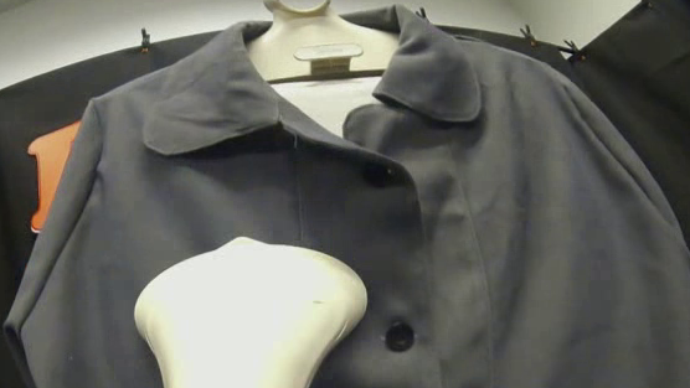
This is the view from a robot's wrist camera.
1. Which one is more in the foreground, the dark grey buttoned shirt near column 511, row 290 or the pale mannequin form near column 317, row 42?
The dark grey buttoned shirt.
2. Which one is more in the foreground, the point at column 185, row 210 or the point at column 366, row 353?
The point at column 366, row 353.
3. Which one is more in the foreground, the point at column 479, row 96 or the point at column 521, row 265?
The point at column 521, row 265.
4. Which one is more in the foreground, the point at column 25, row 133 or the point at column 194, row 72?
The point at column 194, row 72.
